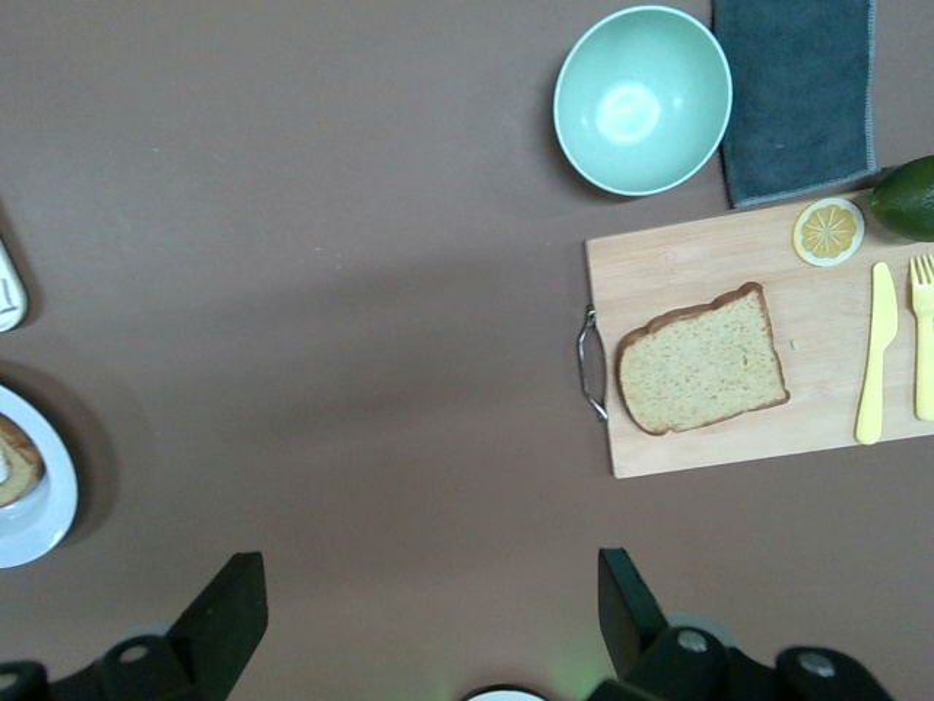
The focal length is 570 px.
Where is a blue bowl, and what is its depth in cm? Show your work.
Position in the image: (644, 94)
Endpoints: (555, 100), (731, 100)
Size in pixels = 731 - 555 = 176 px
Physical size ≈ 13.3 cm
Depth = focal length × physical size / size in pixels = 570 × 13.3 / 176 = 43.1 cm
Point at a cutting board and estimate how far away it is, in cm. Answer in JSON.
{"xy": [650, 273], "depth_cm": 50.1}
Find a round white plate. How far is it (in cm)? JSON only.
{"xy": [34, 522], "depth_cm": 57.9}
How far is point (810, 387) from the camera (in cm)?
52.5
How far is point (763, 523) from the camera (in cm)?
57.4
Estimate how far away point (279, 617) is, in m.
0.632
